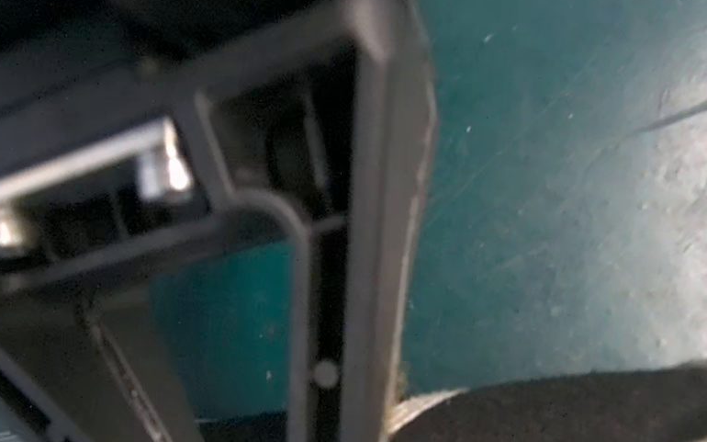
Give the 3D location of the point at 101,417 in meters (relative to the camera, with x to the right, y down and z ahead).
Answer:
(-0.028, 0.020, 0.064)

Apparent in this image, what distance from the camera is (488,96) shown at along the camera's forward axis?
167 mm

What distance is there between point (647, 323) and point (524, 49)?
0.231ft

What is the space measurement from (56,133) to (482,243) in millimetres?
119

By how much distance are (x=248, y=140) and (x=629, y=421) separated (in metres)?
0.069

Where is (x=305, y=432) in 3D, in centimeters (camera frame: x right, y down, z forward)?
(-0.6, 2.3, 6.8)

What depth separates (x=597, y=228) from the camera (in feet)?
0.513

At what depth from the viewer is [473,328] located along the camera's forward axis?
153mm

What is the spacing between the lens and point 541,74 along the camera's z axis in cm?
16.8

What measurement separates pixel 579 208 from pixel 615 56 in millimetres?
36

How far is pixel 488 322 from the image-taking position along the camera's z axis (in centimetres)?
15.3

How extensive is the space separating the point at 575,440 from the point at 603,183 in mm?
83

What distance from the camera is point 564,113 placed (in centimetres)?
16.5

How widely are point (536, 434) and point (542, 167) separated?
8.2 cm

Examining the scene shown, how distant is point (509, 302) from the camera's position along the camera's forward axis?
0.505ft

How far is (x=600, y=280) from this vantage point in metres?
0.153

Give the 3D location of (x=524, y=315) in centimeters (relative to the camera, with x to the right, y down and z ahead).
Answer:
(4.2, 2.3, 15.3)

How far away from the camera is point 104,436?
63 mm
